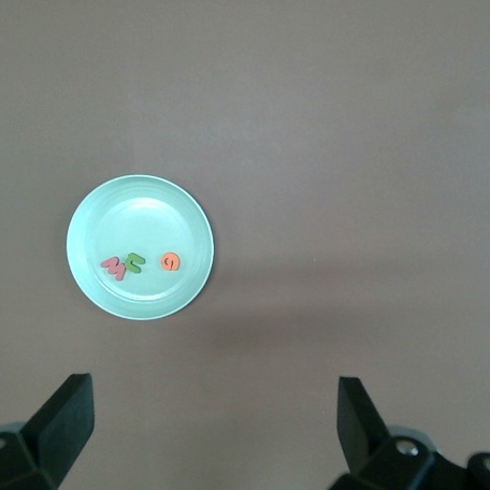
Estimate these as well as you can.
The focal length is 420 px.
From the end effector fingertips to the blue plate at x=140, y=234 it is 44.3cm.
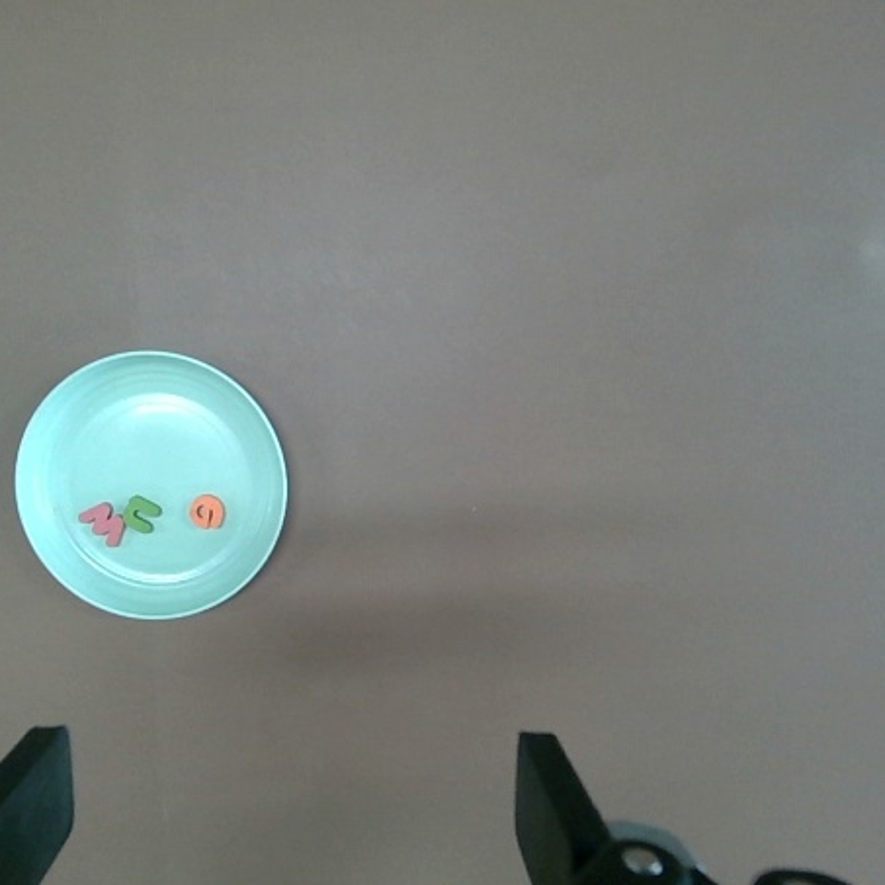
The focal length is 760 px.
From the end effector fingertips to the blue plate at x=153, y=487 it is 43.5cm.
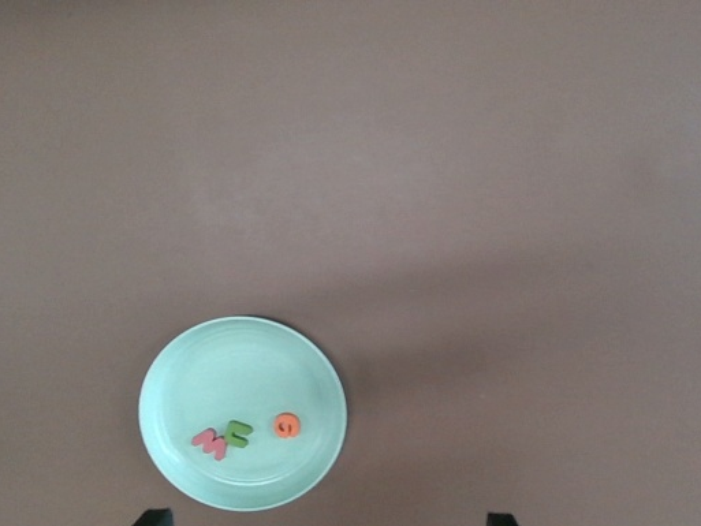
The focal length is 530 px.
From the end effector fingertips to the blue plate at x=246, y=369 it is 38.1cm.
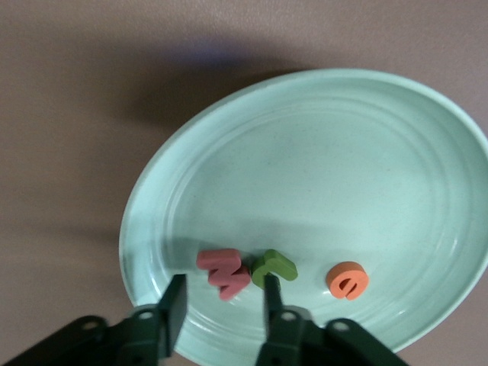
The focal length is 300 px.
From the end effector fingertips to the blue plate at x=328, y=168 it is 8.8cm.
